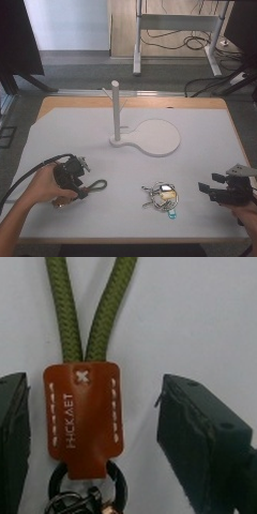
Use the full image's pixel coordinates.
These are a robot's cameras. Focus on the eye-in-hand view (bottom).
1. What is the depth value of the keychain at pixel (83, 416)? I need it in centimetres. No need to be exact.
~11 centimetres
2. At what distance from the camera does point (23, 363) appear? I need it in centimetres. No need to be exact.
~11 centimetres
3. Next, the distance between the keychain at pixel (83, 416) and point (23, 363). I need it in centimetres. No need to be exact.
~3 centimetres
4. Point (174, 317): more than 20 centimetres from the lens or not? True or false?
false
